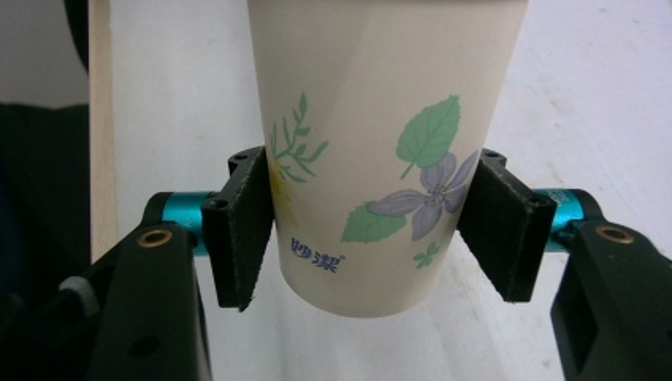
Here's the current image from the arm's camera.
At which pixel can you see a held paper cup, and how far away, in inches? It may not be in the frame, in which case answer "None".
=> x=381, y=159, 2.9 inches
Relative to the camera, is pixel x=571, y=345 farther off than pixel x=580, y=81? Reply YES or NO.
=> NO.
